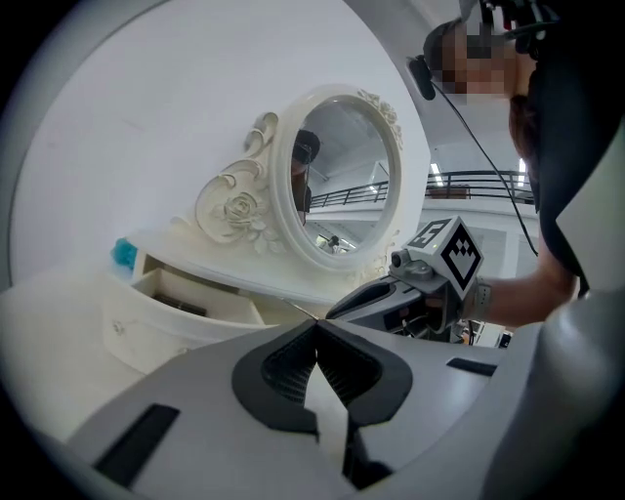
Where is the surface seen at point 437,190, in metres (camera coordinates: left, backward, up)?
(-2.502, -2.334, 1.170)

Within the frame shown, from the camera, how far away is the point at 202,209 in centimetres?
23.5

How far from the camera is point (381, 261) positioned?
0.548m

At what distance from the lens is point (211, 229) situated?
251 mm

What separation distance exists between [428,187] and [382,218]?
3142 millimetres

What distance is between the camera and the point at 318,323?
0.320 ft

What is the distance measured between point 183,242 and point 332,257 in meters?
0.354

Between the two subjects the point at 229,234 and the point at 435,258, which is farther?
the point at 229,234

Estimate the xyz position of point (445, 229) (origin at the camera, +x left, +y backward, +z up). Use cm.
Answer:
(-13.8, -12.2, 2.1)

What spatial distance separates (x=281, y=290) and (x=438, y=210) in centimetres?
296.7

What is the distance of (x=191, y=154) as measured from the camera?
9.00 inches

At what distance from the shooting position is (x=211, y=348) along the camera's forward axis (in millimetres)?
57

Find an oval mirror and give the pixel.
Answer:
(341, 176)

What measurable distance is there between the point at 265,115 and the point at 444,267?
0.406 m

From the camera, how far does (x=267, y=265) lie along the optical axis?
32.7 cm

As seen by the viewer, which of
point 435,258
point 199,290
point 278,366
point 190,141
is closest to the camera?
point 278,366

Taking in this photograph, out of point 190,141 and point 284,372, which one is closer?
point 284,372

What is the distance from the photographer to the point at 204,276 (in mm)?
151
